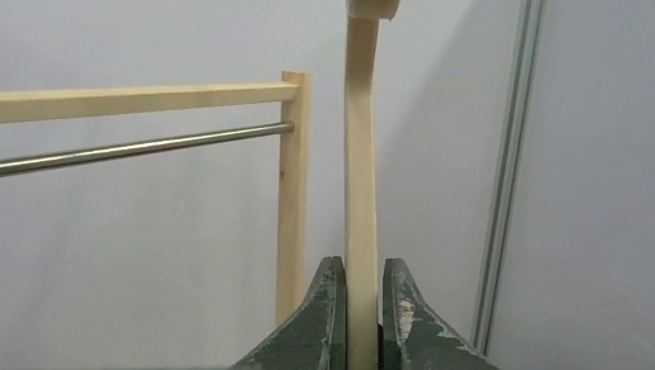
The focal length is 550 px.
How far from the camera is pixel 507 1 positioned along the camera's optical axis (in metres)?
0.868

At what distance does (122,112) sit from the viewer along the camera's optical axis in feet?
1.190

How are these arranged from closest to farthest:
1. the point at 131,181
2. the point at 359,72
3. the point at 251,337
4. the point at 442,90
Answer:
the point at 359,72
the point at 131,181
the point at 251,337
the point at 442,90

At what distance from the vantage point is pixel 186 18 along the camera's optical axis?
580 mm

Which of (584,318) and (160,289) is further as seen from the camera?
(584,318)

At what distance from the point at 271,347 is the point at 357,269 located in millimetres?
41

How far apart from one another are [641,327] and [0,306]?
82.3 centimetres

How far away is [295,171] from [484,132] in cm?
51.2

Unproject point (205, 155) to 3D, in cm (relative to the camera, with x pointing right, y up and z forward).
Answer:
(-13.4, 3.3, 62.5)

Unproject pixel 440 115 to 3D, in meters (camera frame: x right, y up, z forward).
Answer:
(0.175, 0.106, 0.833)

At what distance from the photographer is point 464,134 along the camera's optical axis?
875 mm

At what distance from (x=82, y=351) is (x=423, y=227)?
50.9 cm

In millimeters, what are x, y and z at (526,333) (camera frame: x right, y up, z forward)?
(359, -268, 948)

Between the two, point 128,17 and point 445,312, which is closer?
point 128,17

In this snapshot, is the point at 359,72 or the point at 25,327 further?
the point at 25,327

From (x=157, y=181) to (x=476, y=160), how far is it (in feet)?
1.755

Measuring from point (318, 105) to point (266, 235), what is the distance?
0.577 feet

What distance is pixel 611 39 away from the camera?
2.587 feet

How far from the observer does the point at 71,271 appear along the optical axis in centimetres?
56.8

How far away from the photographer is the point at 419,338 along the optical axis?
8.8 cm

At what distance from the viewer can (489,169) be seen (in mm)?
934

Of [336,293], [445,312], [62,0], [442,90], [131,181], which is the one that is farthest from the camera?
[445,312]

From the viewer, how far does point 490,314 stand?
100.6 cm
